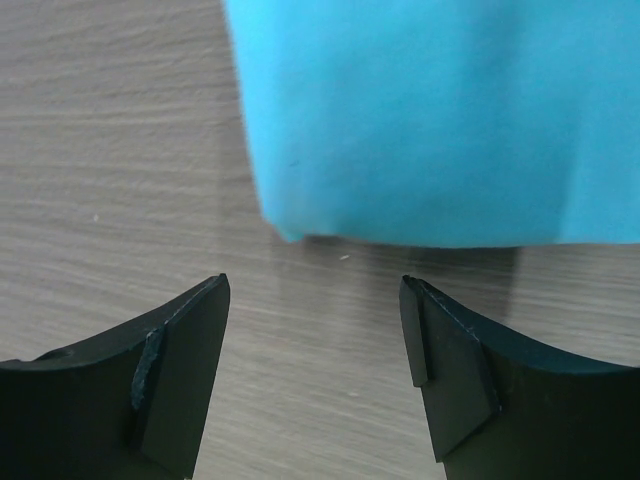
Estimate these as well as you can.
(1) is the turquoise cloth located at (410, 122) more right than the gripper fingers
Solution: yes
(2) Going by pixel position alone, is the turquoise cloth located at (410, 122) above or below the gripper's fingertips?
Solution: The turquoise cloth located at (410, 122) appears above the gripper's fingertips in the picture.
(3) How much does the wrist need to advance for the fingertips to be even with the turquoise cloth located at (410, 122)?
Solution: About 1.7 cm along the axis.
